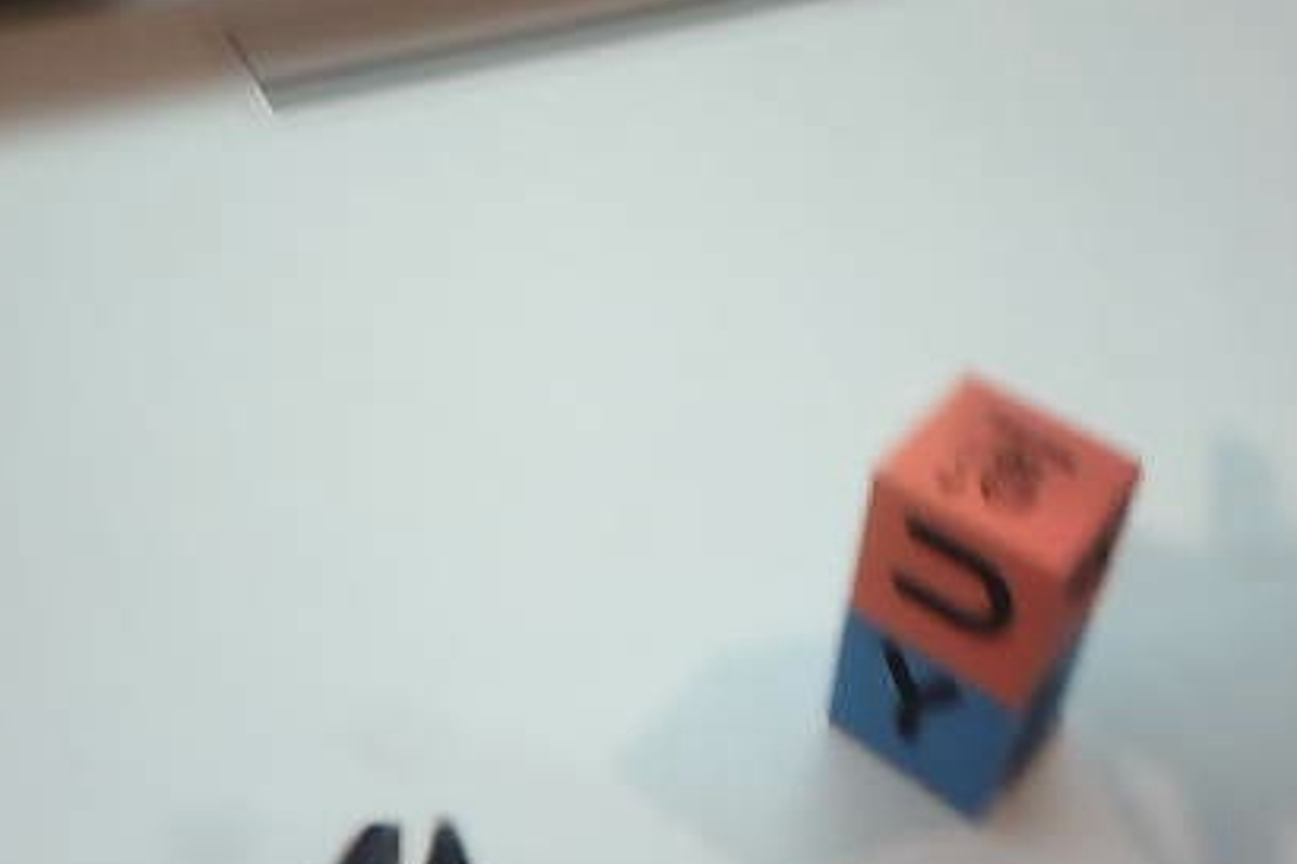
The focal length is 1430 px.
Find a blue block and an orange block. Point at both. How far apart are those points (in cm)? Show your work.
Blue block: at (950, 732), depth ≈ 38.6 cm
Orange block: at (1001, 507), depth ≈ 35.0 cm
Offset in the image plane ≈ 6.5 cm
Depth offset = 38.6 − 35.0 = 3.6 cm
Straight-line distance = √(offset in the image plane² + depth offset²) = √(6.5² + 3.6²) = 7.4 cm
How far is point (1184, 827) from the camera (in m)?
0.397
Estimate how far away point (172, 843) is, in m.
0.388
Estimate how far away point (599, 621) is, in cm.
45.0
